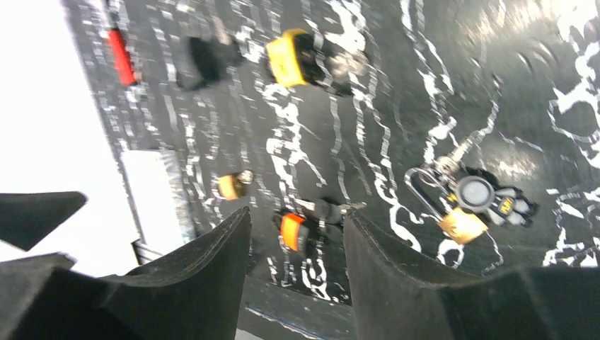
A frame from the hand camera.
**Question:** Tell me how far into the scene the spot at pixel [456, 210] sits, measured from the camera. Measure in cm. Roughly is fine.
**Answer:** 25 cm

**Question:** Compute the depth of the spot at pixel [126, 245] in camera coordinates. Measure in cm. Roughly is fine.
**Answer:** 81 cm

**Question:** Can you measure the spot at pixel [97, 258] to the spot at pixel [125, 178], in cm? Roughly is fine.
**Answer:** 22 cm

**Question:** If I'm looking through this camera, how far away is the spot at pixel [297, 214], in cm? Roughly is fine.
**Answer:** 39 cm

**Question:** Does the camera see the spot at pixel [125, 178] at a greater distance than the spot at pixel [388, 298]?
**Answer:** yes

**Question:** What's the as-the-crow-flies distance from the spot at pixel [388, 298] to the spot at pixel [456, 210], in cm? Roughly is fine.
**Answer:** 21 cm

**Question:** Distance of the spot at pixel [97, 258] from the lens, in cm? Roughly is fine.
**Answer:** 76 cm

